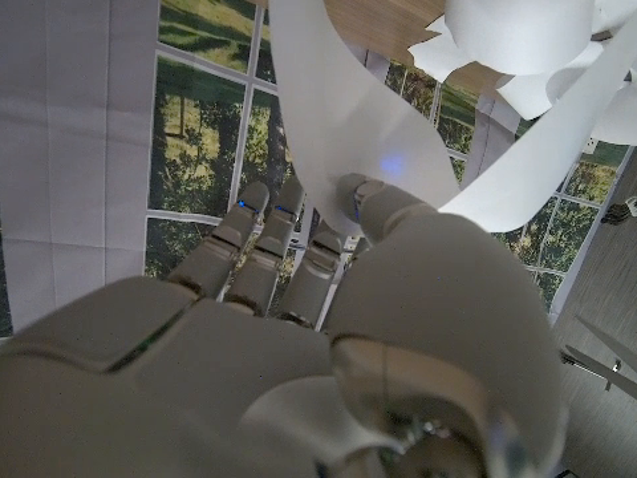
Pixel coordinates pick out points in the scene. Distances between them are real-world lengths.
A straight line from point 478,163 to point 591,314 would be 142.8 cm long.
Weighing point 568,457 against point 552,287 for camera distance, the nearer is point 552,287.
Straight-line distance, point 568,457 to point 157,183: 237.1 cm.
As the crow flies, point 147,98 to point 552,287 is 108.6 cm.
Seen from the camera, of point 593,181 and point 157,183 the further one is point 593,181.
The distance between the lens and point 591,314 is 144.3 cm.
Point 478,163 is at a depth of 62.5 cm.
